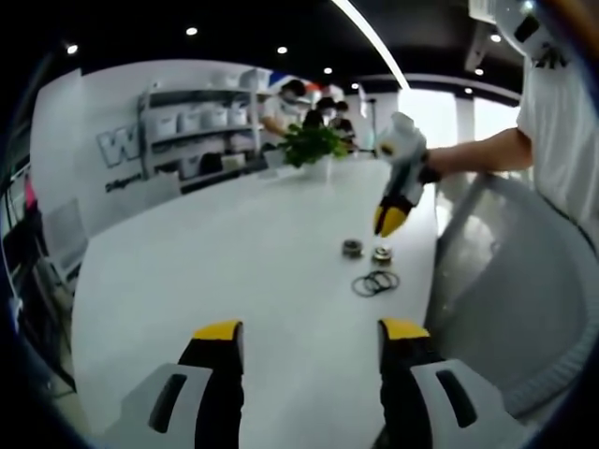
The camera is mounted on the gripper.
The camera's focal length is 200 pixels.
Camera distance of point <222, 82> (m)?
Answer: Its depth is about 1.803 meters.
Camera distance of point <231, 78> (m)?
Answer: Its depth is about 1.868 meters.
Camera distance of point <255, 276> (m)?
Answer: Its depth is about 0.322 meters.
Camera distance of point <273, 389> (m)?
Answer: Its depth is about 0.149 meters.
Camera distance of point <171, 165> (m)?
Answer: Its depth is about 2.100 meters.
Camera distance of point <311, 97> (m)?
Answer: Its depth is about 3.192 meters.
